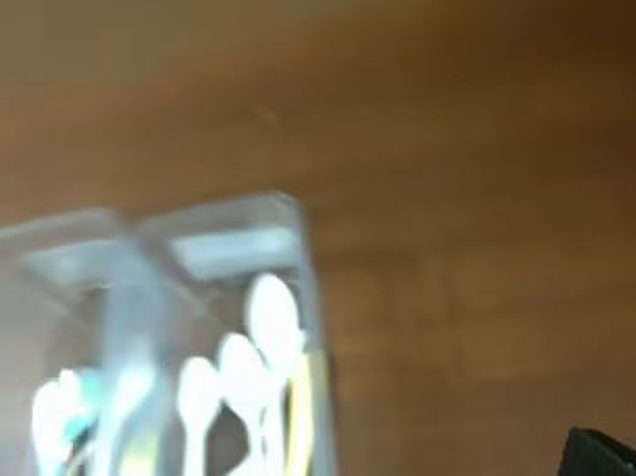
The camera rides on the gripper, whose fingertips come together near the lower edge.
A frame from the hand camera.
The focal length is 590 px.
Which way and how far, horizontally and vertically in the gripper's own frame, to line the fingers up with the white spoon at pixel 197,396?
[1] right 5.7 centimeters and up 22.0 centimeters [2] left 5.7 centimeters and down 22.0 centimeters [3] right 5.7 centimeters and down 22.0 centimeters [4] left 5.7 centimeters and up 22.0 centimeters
[2] left 5.7 centimeters and down 22.0 centimeters
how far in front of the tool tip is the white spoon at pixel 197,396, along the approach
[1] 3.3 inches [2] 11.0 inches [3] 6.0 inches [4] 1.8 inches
[2] 11.0 inches
